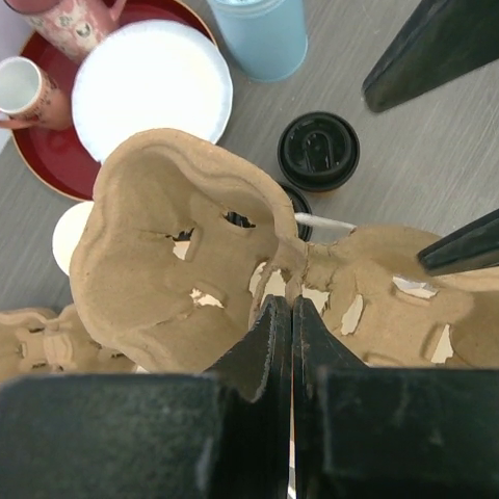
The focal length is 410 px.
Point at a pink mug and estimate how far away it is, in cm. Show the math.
Position in the image: (22, 93)
Opposite edges: (27, 127), (29, 60)
Size in pixels = √((29 - 27)² + (127 - 60)²) = 67 px
Real size ≈ 8.0 cm
Depth = focal length · real size / size in pixels = 410 · 8.0 / 67 = 49.0 cm
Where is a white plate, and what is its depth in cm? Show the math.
Position in the image: (156, 75)
Opposite edges: (72, 99), (229, 73)
Size in pixels = √((229 - 72)² + (99 - 73)²) = 159 px
Real size ≈ 20.4 cm
Depth = focal length · real size / size in pixels = 410 · 20.4 / 159 = 52.6 cm
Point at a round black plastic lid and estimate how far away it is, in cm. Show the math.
Position in the image: (317, 148)
Opposite edges: (279, 156), (359, 147)
Size in pixels = √((359 - 279)² + (156 - 147)²) = 81 px
Real size ≈ 8.6 cm
Depth = focal length · real size / size in pixels = 410 · 8.6 / 81 = 43.5 cm
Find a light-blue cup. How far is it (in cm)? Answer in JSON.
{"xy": [264, 33], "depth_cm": 44.3}
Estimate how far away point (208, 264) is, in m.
0.208
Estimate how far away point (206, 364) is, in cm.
18.3
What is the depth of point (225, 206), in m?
0.186
